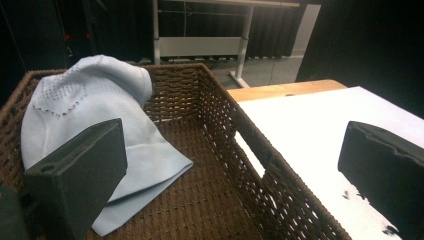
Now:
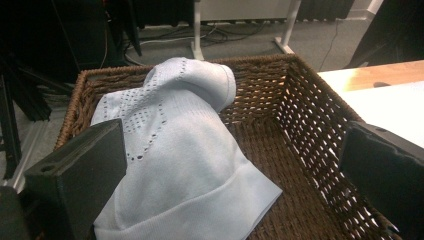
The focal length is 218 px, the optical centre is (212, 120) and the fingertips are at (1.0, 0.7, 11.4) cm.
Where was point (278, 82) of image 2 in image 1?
[193, 85]
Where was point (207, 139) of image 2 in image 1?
[121, 111]
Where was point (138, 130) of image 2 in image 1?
[64, 97]
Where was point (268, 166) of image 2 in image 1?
[186, 148]
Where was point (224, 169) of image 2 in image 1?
[135, 135]
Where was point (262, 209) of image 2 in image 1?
[174, 173]
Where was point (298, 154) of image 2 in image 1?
[212, 140]
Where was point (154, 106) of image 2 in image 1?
[79, 85]
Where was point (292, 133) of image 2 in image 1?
[208, 125]
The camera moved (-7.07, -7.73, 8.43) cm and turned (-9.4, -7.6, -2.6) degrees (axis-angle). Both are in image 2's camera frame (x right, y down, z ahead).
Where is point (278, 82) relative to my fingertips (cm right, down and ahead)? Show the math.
In image 1: (193, 85)
Lens distortion: small
With the camera's turn undone = (193, 85) rotated by (9.4, 7.6, 2.6) degrees = (224, 47)
Shift in x = 224 - 278 = -54 px
Pixels from centre = 224 - 212 = 12 px
Depth = (focal length × move right - pixels from centre × move ahead) / shift = (218 × (-7.07) - 12 × 8.43) / (-54) = (-1541.26 - 101.16) / (-54) = -1642.42 / (-54) = 30.4 cm
Right of the camera = (x - centre x) × depth / focal length = (278 - 212) × 30.4 / 218 = 9.2 cm
Down from the camera = (y - centre y) × depth / focal length = (82 - 120) × 30.4 / 218 = -5.3 cm
From the fingertips = (right, down, depth) - fingertips = (9.2, -5.3, 30.4) - (1.0, 0.7, 11.4) = (8.2, -6.0, 19.0) cm
Would the fingertips close on that exact spot? no
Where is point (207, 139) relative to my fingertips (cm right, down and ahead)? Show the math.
In image 1: (121, 111)
Lens distortion: small
With the camera's turn undone = (121, 111) rotated by (9.4, 7.6, 2.6) degrees = (153, 72)
Shift in y = 72 - 139 = -67 px
Pixels from centre = 72 - 120 = -48 px
Depth = (focal length × move down - pixels from centre × move ahead) / shift = (218 × (-7.73) - (-48) × 8.43) / (-67) = (-1685.14 - (-404.64)) / (-67) = -1280.5 / (-67) = 19.1 cm
Right of the camera = (x - centre x) × depth / focal length = (207 - 212) × 19.1 / 218 = -0.4 cm
Down from the camera = (y - centre y) × depth / focal length = (139 - 120) × 19.1 / 218 = 1.7 cm
From the fingertips = (right, down, depth) - fingertips = (-0.4, 1.7, 19.1) - (1.0, 0.7, 11.4) = (-1.4, 1.0, 7.7) cm
Would the fingertips close on that exact spot? no
